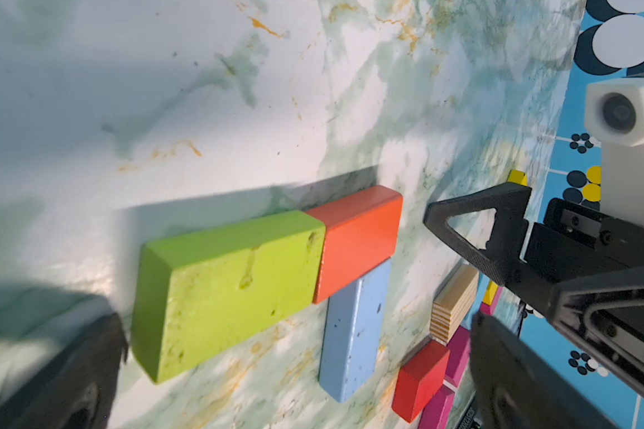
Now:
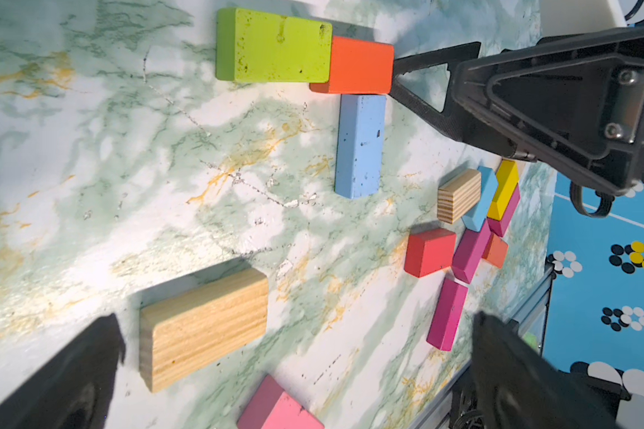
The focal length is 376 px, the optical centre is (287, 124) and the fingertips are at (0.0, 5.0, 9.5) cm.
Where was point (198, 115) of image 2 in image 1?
[111, 421]
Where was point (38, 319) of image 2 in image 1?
out of view
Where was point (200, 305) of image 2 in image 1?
out of view
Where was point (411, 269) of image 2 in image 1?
[399, 407]
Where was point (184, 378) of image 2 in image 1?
out of view
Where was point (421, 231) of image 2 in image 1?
[412, 356]
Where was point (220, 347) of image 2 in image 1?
out of view
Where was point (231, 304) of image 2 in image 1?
out of view
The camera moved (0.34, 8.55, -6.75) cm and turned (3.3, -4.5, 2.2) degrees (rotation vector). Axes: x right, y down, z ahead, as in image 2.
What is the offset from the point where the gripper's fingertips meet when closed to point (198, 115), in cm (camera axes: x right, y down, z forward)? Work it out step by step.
In image 1: (111, 421)
Lens distortion: small
With the camera's turn undone = (111, 421) rotated by (-3.3, 4.5, -2.2) degrees = (150, 453)
Parallax in y = 453 - 115 = 338 px
Pixels from centre = 453 - 124 = 329 px
Depth = (focal length * move down - pixels from centre * move ahead) / parallax = (376 * 8.55 - 329 * (-6.75)) / 338 = (3214.8 - (-2220.75)) / 338 = 5435.55 / 338 = 16.1 cm
Right of the camera = (x - centre x) * depth / focal length = (198 - 287) * 16.1 / 376 = -3.8 cm
Down from the camera = (y - centre y) * depth / focal length = (115 - 124) * 16.1 / 376 = -0.4 cm
Offset = (right, down, depth) - fingertips = (-3.8, -0.4, 16.1) - (0.0, 5.0, 9.5) = (-3.8, -5.4, 6.6) cm
Would closing now pinch that exact spot? no
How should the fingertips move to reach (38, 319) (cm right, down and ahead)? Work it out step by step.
In image 1: out of view, so can't triangulate
Depth by eye: about 13.5 cm
Right of the camera: about -9.0 cm
Down from the camera: about 6.6 cm
Offset = (right, down, depth) - fingertips = (-9.0, 6.6, 13.5) - (0.0, 5.0, 9.5) = (-9.0, 1.6, 4.0) cm
Would closing now pinch that exact spot? no
